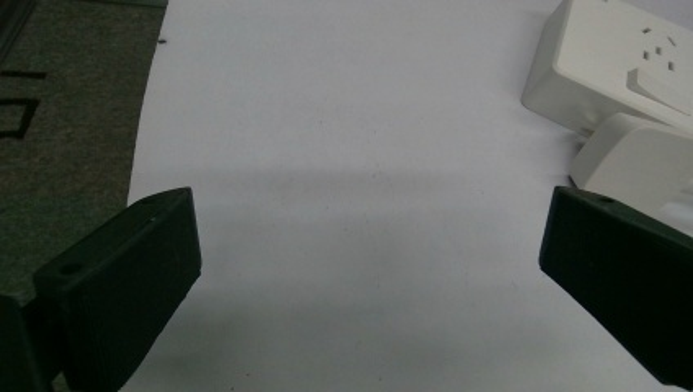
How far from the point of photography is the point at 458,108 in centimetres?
17.2

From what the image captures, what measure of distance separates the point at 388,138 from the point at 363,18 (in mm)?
80

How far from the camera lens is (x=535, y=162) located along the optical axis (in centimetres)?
16.4

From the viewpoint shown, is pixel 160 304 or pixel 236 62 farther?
pixel 236 62

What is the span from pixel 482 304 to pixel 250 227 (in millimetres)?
88

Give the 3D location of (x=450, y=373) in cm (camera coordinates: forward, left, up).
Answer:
(11.5, -3.4, -5.8)

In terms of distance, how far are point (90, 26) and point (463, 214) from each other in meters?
1.34

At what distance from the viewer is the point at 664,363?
0.215ft

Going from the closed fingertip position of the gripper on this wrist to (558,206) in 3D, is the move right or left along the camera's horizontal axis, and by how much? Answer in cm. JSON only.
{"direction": "right", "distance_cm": 4.3}

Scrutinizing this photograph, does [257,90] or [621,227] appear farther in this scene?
[257,90]

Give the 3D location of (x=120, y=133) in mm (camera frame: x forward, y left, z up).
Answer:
(917, 590, 165)

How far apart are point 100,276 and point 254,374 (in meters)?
0.07

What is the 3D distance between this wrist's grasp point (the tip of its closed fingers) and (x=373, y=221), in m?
0.03

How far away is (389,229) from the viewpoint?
136 millimetres

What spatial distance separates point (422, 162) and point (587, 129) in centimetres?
9.0

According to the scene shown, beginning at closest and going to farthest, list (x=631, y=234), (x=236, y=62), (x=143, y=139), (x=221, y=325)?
(x=631, y=234)
(x=221, y=325)
(x=143, y=139)
(x=236, y=62)

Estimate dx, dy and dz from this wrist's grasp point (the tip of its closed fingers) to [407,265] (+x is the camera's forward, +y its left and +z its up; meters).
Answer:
(0.019, -0.013, -0.024)

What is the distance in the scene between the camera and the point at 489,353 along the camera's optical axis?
0.395ft

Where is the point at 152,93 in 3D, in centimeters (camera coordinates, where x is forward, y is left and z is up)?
(14.9, 8.2, 4.3)

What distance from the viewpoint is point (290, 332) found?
11.4 cm

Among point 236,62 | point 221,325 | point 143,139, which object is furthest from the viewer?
point 236,62

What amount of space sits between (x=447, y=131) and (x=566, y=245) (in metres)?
0.09

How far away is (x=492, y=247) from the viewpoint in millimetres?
139

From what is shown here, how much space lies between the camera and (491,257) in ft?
0.45

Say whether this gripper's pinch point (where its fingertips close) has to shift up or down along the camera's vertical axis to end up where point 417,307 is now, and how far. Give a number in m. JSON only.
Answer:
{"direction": "down", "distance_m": 0.037}

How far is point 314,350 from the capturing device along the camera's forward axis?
0.11 meters

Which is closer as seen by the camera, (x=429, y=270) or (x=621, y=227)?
(x=621, y=227)
